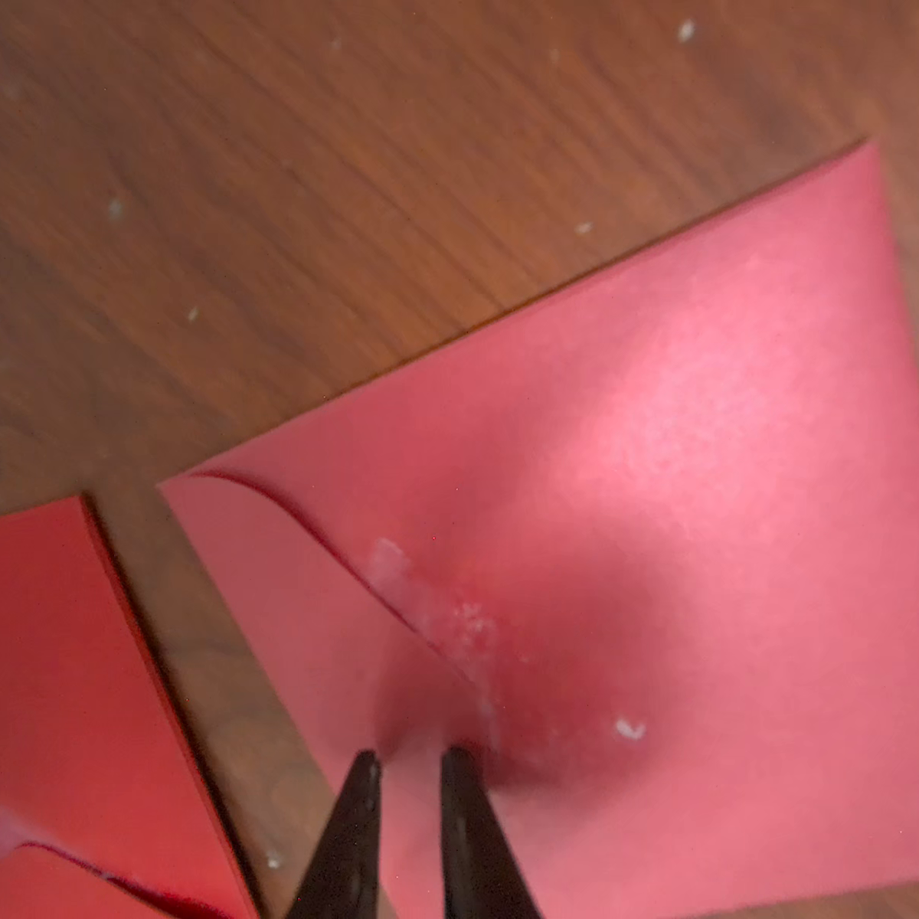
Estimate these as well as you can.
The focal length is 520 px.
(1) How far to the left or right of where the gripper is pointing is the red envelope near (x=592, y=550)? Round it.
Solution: Maybe 0.03 m right.
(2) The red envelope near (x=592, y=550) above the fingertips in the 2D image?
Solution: Yes.
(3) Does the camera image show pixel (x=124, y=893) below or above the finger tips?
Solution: In the camera image, pixel (x=124, y=893) is below the finger tips.
